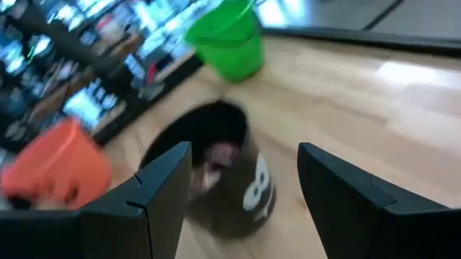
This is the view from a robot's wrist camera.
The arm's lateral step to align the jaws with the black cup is 0.5 centimeters to the left.
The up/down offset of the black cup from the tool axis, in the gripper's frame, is 13.3 centimeters down.
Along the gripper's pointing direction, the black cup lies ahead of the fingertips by 12.0 centimeters.
